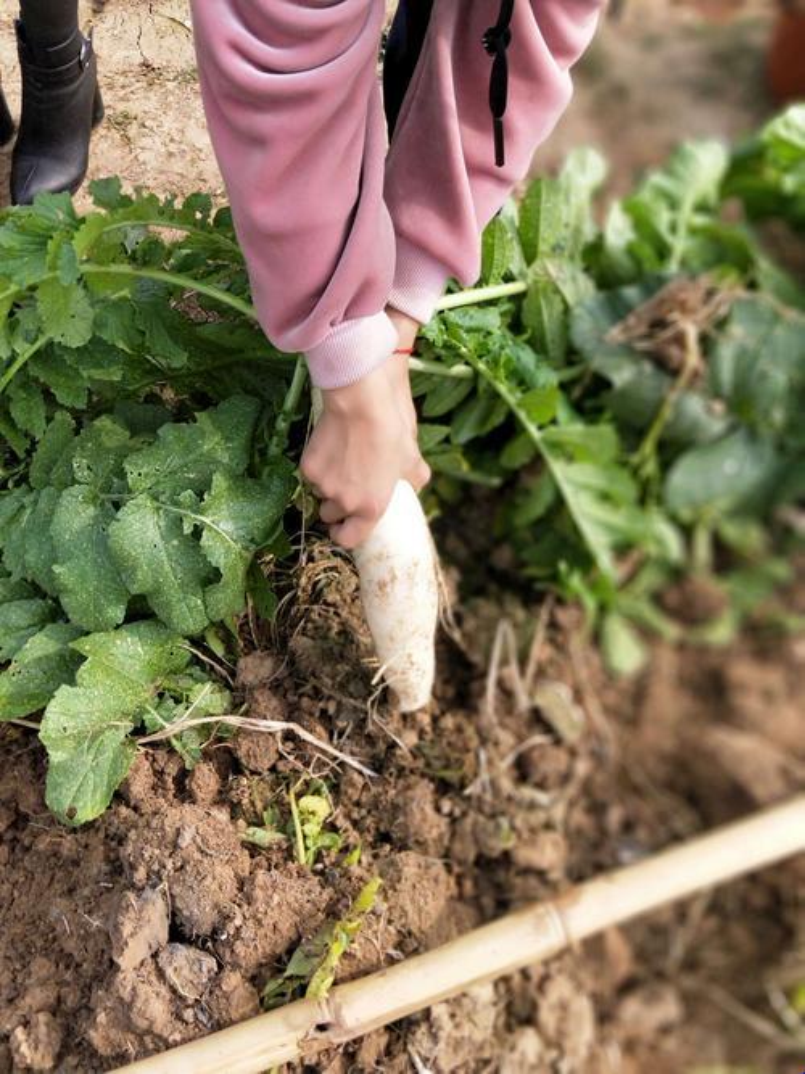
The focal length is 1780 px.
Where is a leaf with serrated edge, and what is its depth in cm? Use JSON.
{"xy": [103, 714], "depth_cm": 129.1}
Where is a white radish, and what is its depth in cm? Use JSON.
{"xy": [400, 594], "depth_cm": 132.8}
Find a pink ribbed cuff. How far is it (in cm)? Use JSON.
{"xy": [351, 351], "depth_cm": 112.5}
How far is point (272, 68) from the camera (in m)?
1.007
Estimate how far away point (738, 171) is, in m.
1.763
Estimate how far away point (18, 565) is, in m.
1.324
